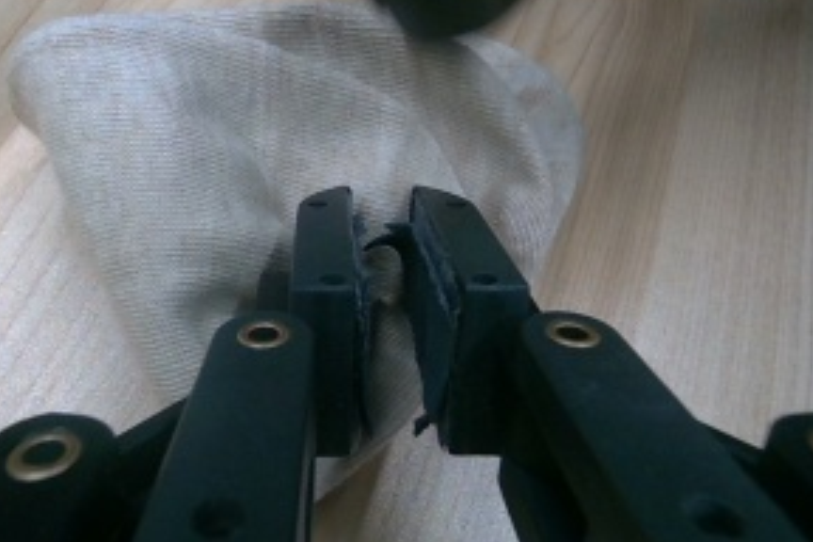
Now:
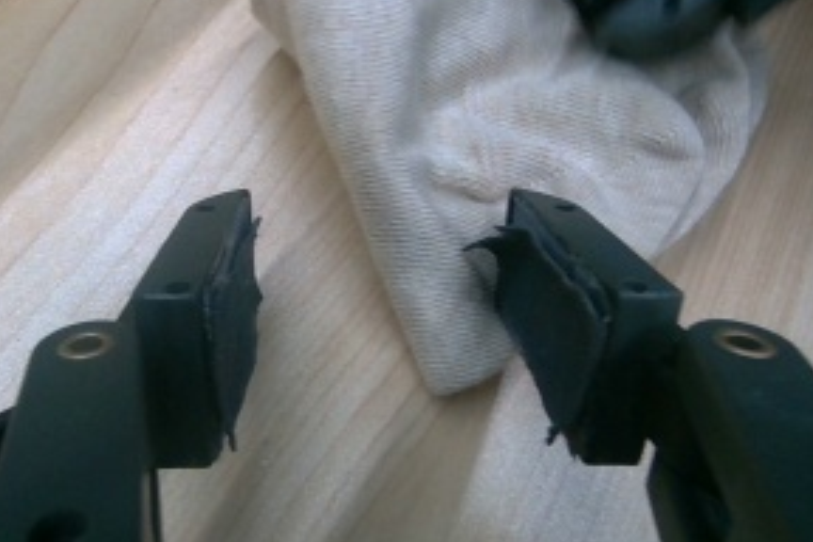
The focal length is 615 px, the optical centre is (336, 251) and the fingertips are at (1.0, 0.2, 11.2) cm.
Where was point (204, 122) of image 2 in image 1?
out of view
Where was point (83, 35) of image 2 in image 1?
out of view
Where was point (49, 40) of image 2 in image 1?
out of view
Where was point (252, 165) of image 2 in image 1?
[47, 302]
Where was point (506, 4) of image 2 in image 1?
[279, 95]
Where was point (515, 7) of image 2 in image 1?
[289, 96]
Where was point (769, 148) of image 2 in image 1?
[607, 157]
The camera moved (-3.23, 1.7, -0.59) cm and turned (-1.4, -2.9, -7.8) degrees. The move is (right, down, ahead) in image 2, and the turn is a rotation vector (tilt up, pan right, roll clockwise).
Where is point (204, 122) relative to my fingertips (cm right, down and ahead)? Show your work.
Match in image 1: out of view, so can't triangulate
Estimated depth ~ 12.6 cm
Right of the camera = (x - centre x) * depth / focal length = (204 - 336) * 12.6 / 615 = -2.7 cm
Down from the camera = (y - centre y) * depth / focal length = (122 - 251) * 12.6 / 615 = -2.6 cm
From the fingertips = (right, down, depth) - fingertips = (-2.7, -2.6, 12.6) - (1.0, 0.2, 11.2) = (-3.7, -2.8, 1.4) cm
Between the fingers? no
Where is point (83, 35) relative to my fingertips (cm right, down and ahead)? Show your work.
Match in image 1: out of view, so can't triangulate
Estimated depth ~ 13.4 cm
Right of the camera = (x - centre x) * depth / focal length = (83 - 336) * 13.4 / 615 = -5.5 cm
Down from the camera = (y - centre y) * depth / focal length = (35 - 251) * 13.4 / 615 = -4.7 cm
From the fingertips = (right, down, depth) - fingertips = (-5.5, -4.7, 13.4) - (1.0, 0.2, 11.2) = (-6.5, -4.9, 2.2) cm
Between the fingers? no
